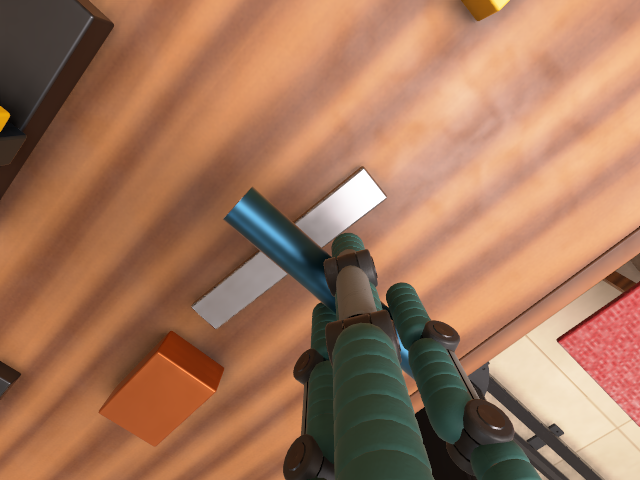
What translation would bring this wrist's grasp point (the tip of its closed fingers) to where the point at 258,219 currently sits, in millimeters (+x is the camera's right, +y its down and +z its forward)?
(-46, -37, -19)

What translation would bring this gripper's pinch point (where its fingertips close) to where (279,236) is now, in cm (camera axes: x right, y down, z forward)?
(-3.8, -3.0, -1.6)

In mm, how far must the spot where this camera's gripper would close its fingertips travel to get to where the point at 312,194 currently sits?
116

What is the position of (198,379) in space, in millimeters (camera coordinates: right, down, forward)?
(-100, 115, 293)

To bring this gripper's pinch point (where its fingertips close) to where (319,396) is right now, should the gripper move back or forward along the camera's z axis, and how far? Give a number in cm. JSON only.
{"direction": "back", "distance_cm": 4.1}

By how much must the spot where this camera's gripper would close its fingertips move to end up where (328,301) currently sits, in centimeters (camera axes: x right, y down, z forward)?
(-1.6, 0.0, -0.4)

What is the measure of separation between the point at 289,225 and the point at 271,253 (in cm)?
1.5

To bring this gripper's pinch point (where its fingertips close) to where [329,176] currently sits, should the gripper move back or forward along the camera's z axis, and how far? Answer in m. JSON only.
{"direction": "forward", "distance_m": 0.089}

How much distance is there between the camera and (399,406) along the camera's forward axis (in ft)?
0.210

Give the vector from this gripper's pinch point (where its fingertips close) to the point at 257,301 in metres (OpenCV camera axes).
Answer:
(-0.073, 0.023, 0.127)

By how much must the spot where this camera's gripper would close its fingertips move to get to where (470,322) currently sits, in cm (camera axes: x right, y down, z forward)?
(11.0, 4.2, 13.4)

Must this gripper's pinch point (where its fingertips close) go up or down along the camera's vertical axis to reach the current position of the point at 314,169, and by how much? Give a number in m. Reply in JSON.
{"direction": "up", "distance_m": 0.080}

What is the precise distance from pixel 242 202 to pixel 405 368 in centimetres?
11.7

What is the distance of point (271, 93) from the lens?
242 millimetres

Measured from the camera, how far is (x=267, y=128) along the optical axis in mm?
250

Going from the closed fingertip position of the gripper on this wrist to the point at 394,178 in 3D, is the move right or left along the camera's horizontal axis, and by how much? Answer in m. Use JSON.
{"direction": "right", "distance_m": 0.035}

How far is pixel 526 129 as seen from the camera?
249mm

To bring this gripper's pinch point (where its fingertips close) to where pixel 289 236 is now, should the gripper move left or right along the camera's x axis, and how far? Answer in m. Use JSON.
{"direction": "left", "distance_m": 0.033}

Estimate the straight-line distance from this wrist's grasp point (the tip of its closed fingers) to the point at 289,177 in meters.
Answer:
0.124

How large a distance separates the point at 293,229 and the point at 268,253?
16 millimetres
